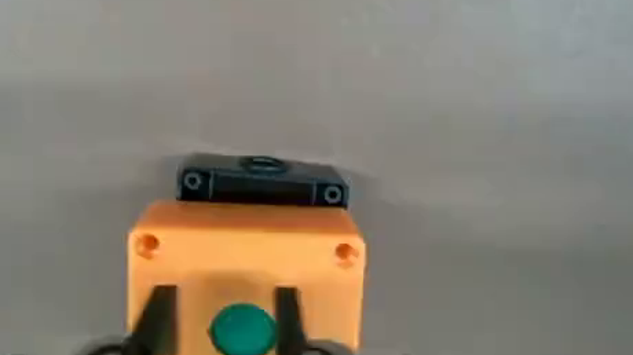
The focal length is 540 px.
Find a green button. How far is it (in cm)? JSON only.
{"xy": [242, 329], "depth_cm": 17.0}
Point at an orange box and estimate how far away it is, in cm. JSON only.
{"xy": [227, 253], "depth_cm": 17.1}
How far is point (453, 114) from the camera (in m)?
0.241
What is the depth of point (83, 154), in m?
0.247
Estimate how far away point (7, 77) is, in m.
0.243
